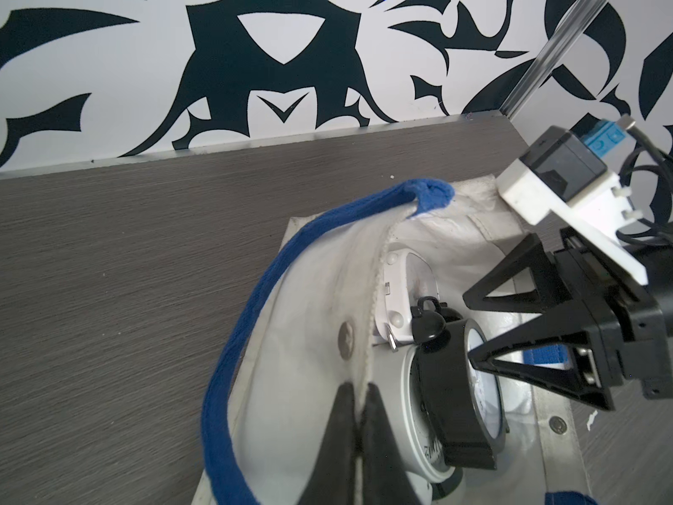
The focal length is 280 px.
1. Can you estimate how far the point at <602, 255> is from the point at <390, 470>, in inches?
7.3
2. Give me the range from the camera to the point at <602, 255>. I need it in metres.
0.163
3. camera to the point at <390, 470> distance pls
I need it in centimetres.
6.4
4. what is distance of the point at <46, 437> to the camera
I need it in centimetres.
28.8
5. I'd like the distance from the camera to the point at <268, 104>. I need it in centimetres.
47.5
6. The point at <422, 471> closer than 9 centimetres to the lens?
No.
